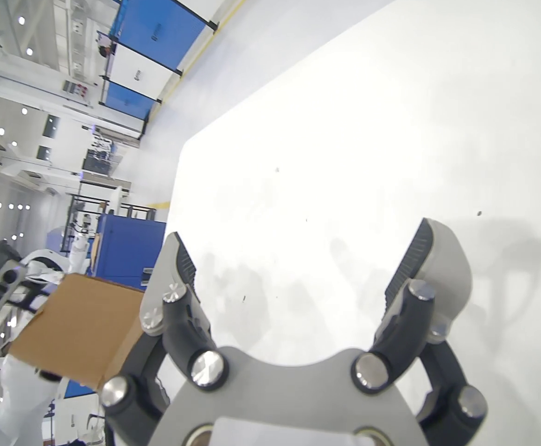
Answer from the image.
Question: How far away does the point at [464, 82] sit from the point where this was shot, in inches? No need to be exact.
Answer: Around 7 inches

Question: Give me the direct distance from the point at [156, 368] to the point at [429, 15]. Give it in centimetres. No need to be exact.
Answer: Around 35 centimetres

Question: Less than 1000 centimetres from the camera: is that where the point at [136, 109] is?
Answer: Yep

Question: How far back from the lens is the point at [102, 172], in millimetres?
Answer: Around 5327 millimetres

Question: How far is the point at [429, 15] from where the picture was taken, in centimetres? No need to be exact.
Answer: Around 20 centimetres

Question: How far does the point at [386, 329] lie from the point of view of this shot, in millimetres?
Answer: Around 66 millimetres

